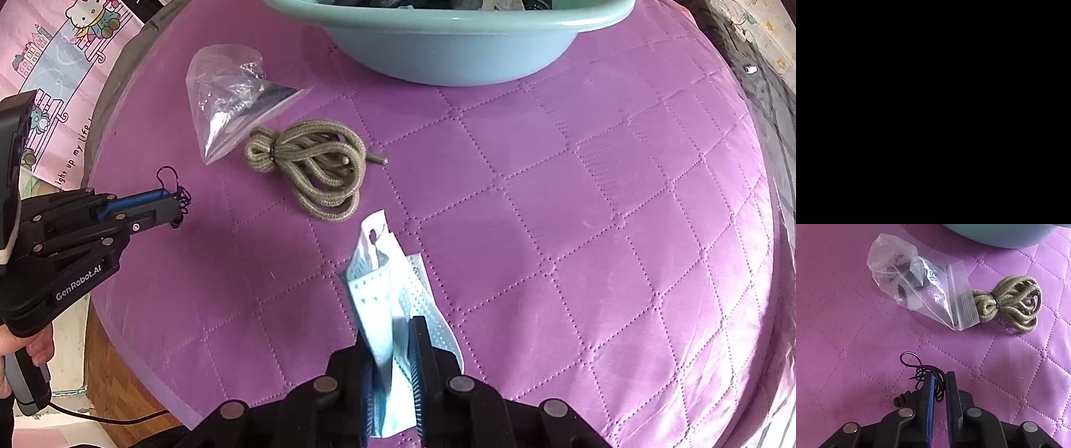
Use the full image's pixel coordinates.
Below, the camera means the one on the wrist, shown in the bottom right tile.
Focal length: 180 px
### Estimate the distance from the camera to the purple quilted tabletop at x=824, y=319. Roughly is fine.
0.17 meters

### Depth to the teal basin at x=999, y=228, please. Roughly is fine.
0.16 meters

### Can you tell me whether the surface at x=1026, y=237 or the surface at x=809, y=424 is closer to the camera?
the surface at x=809, y=424

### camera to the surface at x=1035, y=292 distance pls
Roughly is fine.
0.16 meters

